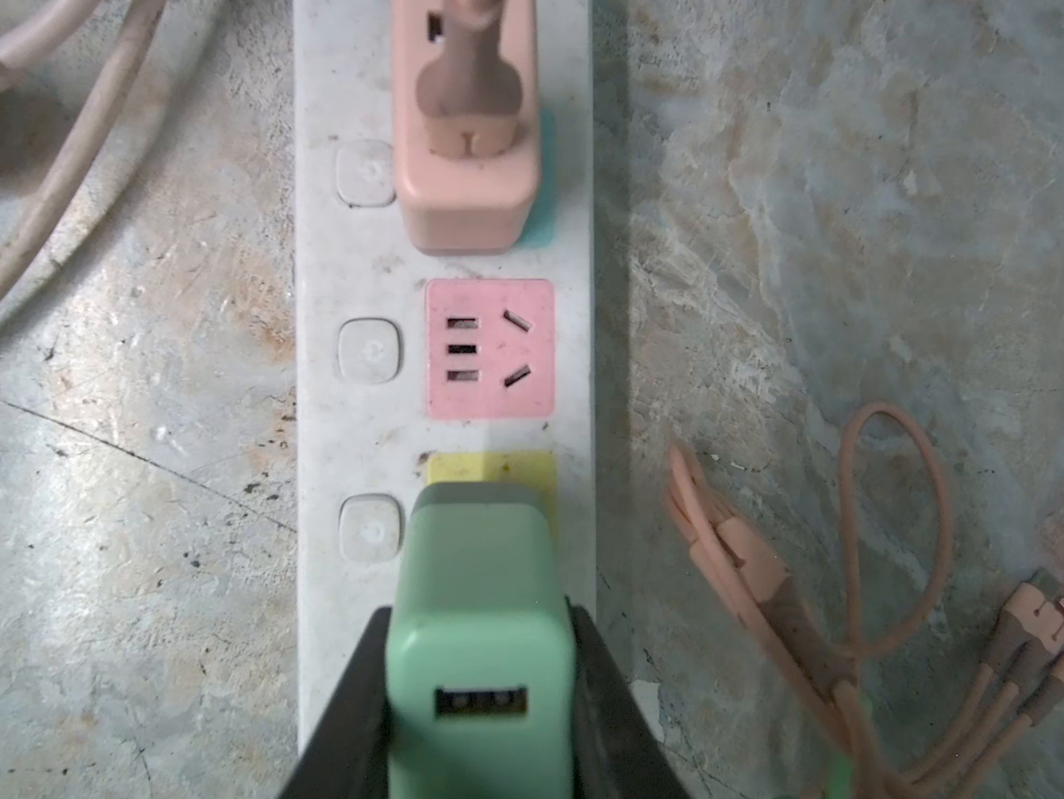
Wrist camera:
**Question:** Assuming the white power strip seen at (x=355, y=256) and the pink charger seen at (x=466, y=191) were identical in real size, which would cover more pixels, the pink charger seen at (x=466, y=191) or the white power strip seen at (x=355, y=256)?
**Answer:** The pink charger

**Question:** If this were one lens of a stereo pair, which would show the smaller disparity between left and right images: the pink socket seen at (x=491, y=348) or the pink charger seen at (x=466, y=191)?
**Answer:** The pink socket

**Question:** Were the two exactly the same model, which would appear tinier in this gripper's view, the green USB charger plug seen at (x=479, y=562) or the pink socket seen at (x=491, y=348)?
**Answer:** The pink socket

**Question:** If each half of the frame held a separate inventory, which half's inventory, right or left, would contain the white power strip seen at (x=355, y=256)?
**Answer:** Left

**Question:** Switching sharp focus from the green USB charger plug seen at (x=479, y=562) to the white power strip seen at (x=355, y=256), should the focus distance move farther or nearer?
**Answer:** Farther

